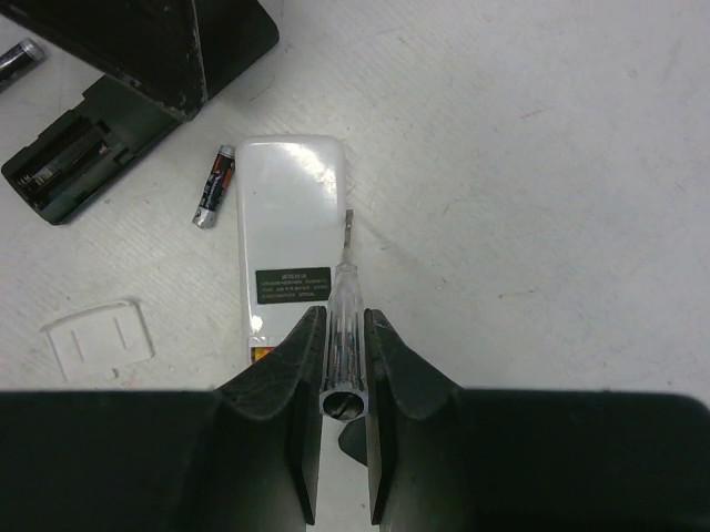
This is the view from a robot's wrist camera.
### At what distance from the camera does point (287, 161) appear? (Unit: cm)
The depth is 21 cm.

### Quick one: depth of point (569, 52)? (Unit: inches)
9 in.

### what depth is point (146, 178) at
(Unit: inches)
9 in from the camera.

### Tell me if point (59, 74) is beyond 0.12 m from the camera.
Yes

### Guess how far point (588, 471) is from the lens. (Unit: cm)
3 cm.

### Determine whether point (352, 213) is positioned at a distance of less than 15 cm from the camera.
No

